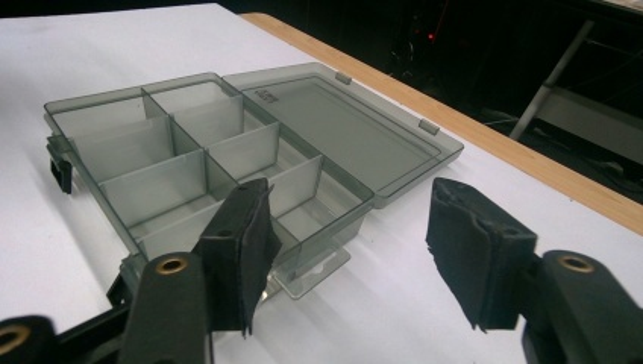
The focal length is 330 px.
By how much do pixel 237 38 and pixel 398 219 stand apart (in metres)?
0.367

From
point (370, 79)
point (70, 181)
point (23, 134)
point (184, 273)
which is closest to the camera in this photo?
point (184, 273)

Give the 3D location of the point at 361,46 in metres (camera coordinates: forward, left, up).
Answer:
(1.527, -0.189, 0.630)

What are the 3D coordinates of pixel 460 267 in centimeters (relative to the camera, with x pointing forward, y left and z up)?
(7.9, -3.4, -2.1)

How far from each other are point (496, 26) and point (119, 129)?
161.4cm

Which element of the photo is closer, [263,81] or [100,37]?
[263,81]

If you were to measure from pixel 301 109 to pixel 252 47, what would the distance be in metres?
0.175

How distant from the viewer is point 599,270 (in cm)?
6.0

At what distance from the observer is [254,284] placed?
0.249 feet

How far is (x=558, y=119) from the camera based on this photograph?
141.2cm

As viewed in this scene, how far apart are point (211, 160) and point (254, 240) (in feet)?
0.489

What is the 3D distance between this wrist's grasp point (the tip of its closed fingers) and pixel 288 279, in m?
0.071

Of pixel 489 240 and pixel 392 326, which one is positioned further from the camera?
pixel 392 326

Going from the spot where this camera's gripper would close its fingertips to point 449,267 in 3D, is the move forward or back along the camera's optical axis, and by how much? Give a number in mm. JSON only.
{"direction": "back", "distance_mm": 28}

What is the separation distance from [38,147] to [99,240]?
0.113m

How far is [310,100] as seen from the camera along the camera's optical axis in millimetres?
362

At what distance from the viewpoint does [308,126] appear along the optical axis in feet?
1.064

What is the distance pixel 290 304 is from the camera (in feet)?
0.630

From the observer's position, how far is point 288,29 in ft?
1.941

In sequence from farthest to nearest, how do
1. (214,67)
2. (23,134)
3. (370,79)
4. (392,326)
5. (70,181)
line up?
1. (370,79)
2. (214,67)
3. (23,134)
4. (70,181)
5. (392,326)

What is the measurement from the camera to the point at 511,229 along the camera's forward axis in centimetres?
6.9

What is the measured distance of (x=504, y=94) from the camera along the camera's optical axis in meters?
1.588

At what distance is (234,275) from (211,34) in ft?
1.589

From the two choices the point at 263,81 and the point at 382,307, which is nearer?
the point at 382,307

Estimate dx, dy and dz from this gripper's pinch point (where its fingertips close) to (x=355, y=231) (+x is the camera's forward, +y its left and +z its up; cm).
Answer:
(12.0, -1.6, -2.8)

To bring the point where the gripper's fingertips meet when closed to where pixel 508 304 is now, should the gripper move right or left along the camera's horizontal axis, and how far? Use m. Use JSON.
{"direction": "right", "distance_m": 0.031}

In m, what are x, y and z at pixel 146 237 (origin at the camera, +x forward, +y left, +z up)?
(0.158, 0.084, -0.027)
